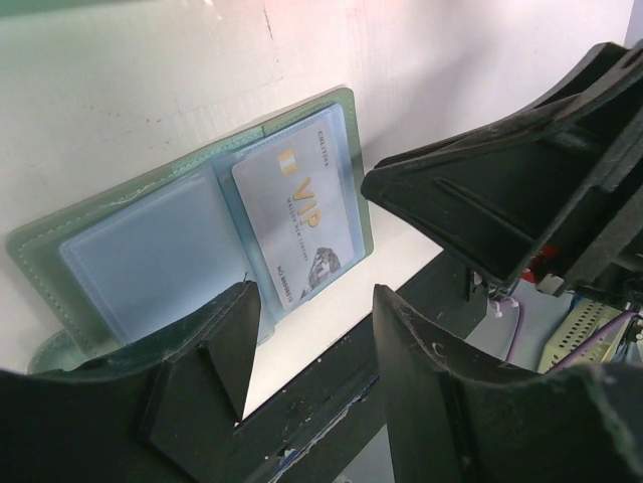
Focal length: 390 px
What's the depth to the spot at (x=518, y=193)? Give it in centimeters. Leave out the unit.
16

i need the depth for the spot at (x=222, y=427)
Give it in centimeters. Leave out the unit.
10

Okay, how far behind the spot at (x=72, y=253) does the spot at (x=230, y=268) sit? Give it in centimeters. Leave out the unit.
5

